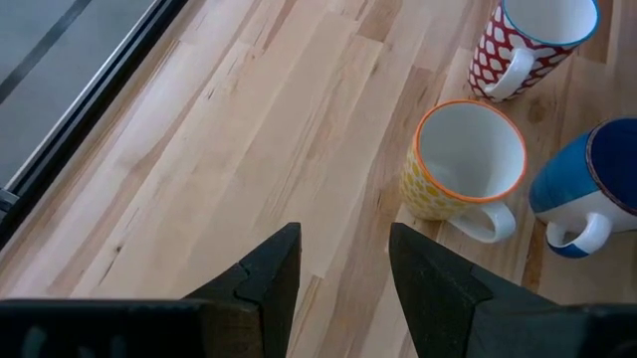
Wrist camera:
Input: What does the arm have to do, in the gripper's frame, to bring its fingertips to the red-and-white patterned mug at (x=526, y=42) (cm)? Tell me briefly.
Output: 16.9 centimetres to the right, 7.5 centimetres up and 20.9 centimetres forward in the hand's frame.
Input: From the fingertips, how far forward (along the gripper axis) is the blue mug at (x=587, y=184) (cm)? Tell me briefly.
Output: Still 13.7 centimetres.
Input: In this wrist-cam shot, is the yellow mug at (x=465, y=158) on the left or the right side of the fingers? Tell me briefly.
Output: Right.
Input: How far ahead of your fingertips is the yellow mug at (x=465, y=158), counting only the way the gripper faces (cm)? Tell me briefly.
Output: Roughly 20.1 centimetres.
